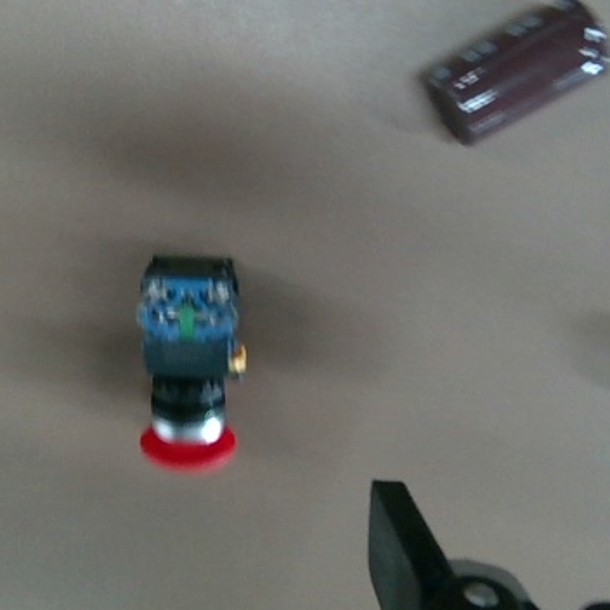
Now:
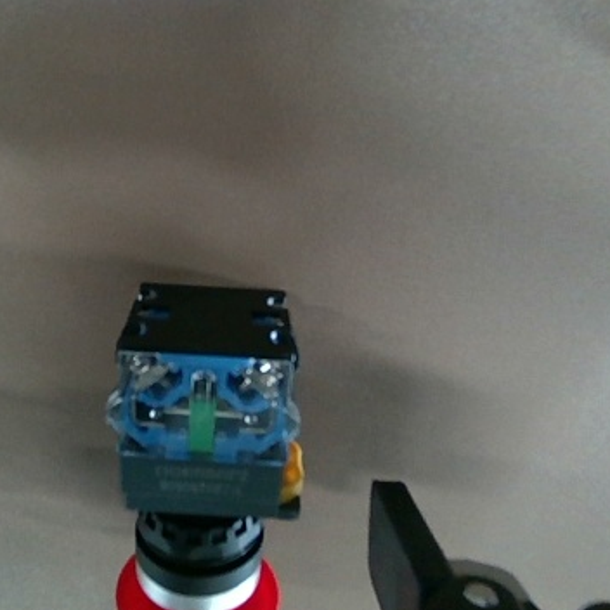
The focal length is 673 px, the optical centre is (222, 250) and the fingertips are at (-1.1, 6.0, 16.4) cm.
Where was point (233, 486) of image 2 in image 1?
[204, 358]
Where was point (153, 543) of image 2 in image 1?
[160, 397]
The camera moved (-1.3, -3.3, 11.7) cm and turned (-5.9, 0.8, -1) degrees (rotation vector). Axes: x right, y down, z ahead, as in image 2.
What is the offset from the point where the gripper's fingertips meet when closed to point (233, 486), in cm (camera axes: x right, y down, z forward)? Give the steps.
Same point in image 1: (204, 358)
Lens distortion: small
With the camera's turn undone = (204, 358) rotated by (5.9, -0.8, 1) degrees = (194, 287)
Parallax in y = 287 − 486 = -199 px
Pixels from centre = 287 − 250 = 37 px
Depth = (focal length × move down − pixels from centre × move ahead) ÷ parallax = (673 × (-3.3) − 37 × 11.7) ÷ (-199) = (-2220.9 − 432.9) ÷ (-199) = -2653.8 ÷ (-199) = 13.3 cm
Right of the camera = (x − centre x) × depth ÷ focal length = (233 − 222) × 13.3 ÷ 673 = 0.2 cm
Down from the camera = (y − centre y) × depth ÷ focal length = (486 − 250) × 13.3 ÷ 673 = 4.7 cm
From the fingertips = (right, down, depth) − fingertips = (0.2, 4.7, 13.3) − (-1.1, 6.0, 16.4) = (1.3, -1.3, -3.1) cm
Between the fingers? maybe
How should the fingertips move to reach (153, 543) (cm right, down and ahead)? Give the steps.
Same point in image 1: (160, 397)
Lens distortion: small
With the camera's turn undone = (160, 397) rotated by (5.9, -0.8, 1) degrees = (150, 325)
Parallax in y = 325 − 543 = -218 px
Pixels from centre = 325 − 250 = 75 px
Depth = (focal length × move down − pixels from centre × move ahead) ÷ parallax = (673 × (-3.3) − 75 × 11.7) ÷ (-218) = (-2220.9 − 877.5) ÷ (-218) = -3098.4 ÷ (-218) = 14.2 cm
Right of the camera = (x − centre x) × depth ÷ focal length = (153 − 222) × 14.2 ÷ 673 = -1.5 cm
Down from the camera = (y − centre y) × depth ÷ focal length = (543 − 250) × 14.2 ÷ 673 = 6.2 cm
From the fingertips = (right, down, depth) − fingertips = (-1.5, 6.2, 14.2) − (-1.1, 6.0, 16.4) = (-0.4, 0.2, -2.2) cm
Between the fingers? yes
